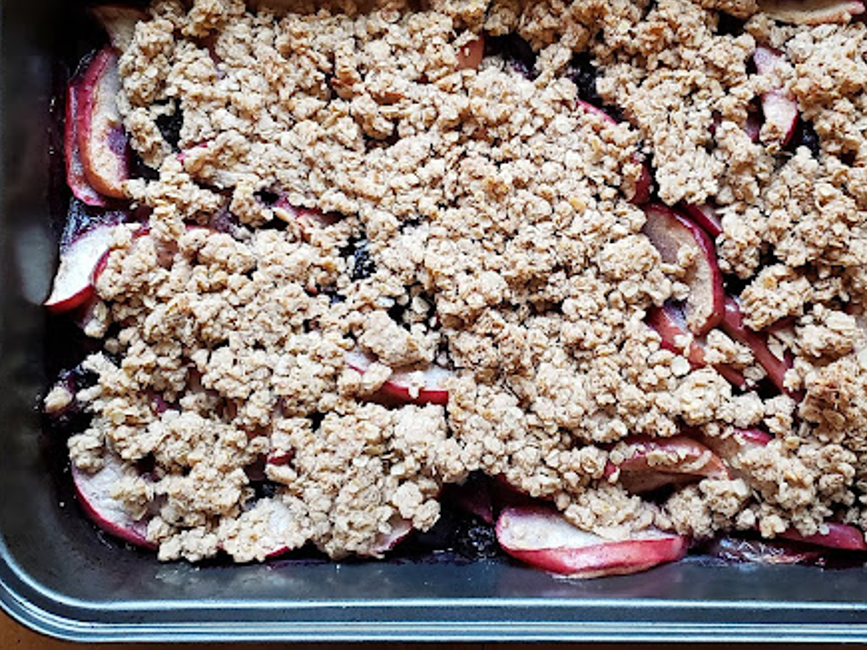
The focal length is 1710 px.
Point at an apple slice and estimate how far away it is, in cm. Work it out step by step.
Position in the image: (580, 545)
Edge pixels: (497, 535), (678, 559)
Size in pixels = √((678 − 497)² + (559 − 535)²) = 183 px
True size ≈ 5.9 cm
Distance = focal length × true size / size in pixels = 1710 × 5.9 / 183 = 55.1 cm
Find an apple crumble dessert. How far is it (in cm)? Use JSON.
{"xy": [517, 266], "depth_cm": 55.0}
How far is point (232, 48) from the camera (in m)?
0.56
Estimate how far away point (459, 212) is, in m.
0.56
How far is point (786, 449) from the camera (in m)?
0.55
